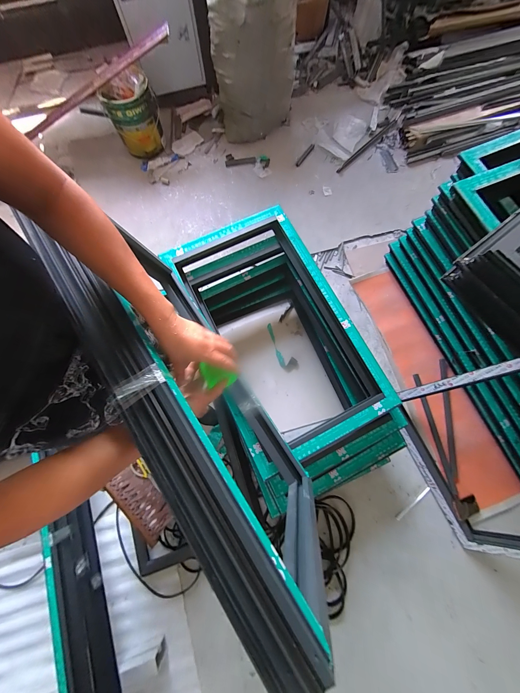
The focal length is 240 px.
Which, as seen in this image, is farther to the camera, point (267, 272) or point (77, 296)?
point (267, 272)

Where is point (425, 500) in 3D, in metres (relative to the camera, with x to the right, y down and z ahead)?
(0.812, 0.752, 1.191)

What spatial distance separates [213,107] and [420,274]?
182.4 centimetres

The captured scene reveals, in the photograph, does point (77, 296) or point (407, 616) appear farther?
point (407, 616)

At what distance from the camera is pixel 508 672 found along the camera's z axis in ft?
3.269

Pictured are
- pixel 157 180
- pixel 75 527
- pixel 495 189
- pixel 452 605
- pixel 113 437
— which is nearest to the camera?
pixel 113 437

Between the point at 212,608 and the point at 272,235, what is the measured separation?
1.711 metres

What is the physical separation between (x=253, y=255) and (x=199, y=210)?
0.708m

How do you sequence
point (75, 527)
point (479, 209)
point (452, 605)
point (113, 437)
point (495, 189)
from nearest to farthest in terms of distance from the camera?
point (113, 437) → point (479, 209) → point (495, 189) → point (75, 527) → point (452, 605)

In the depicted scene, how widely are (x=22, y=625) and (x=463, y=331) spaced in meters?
2.409

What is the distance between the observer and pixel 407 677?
1.021m

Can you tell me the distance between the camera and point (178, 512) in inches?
12.03

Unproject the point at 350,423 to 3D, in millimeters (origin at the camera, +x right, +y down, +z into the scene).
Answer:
(330, 282, 891)

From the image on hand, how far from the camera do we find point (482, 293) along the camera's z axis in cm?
58.3

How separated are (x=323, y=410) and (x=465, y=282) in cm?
82.4

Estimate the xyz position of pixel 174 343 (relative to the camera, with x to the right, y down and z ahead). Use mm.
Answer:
(-137, -5, 390)

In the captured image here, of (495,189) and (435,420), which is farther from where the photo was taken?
(435,420)

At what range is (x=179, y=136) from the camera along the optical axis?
5.792ft

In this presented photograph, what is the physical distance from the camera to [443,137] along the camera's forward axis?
1625 millimetres

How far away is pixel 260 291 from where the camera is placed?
1244 millimetres

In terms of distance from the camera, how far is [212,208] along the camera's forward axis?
1.575 meters

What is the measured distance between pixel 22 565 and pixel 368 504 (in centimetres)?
163.9

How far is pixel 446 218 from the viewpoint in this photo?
1026 mm
